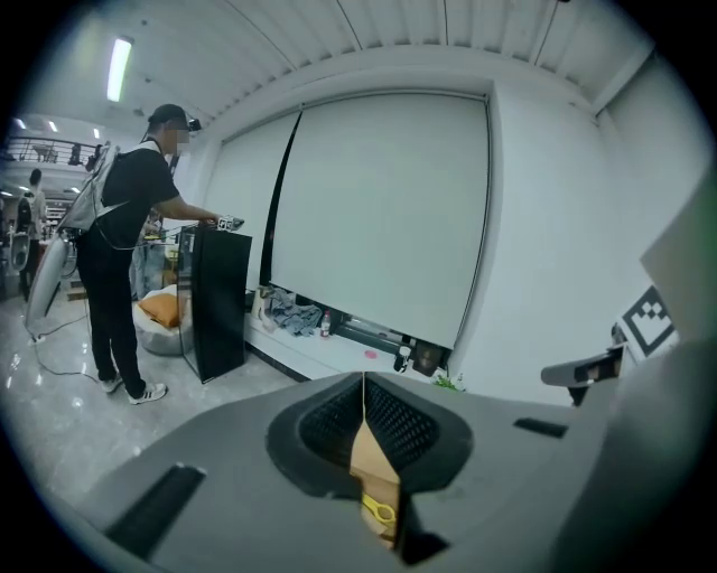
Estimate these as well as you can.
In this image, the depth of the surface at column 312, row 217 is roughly 130.2 cm.
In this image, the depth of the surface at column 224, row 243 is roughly 88.7 cm.
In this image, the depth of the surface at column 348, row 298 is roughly 123.1 cm.
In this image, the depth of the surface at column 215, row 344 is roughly 94.3 cm.
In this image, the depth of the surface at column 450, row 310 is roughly 95.7 cm.
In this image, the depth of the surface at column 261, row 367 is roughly 124.7 cm.
